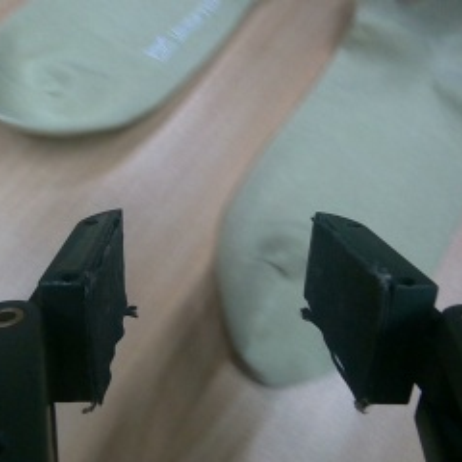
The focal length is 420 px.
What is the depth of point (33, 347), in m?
0.063
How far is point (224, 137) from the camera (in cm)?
16.8
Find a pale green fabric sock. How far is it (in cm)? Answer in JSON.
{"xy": [436, 89], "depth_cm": 17.7}
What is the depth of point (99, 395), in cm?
8.0
